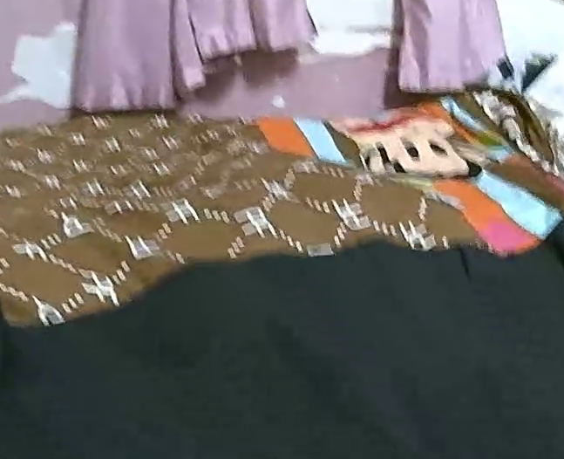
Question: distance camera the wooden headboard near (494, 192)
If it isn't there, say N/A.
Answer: N/A

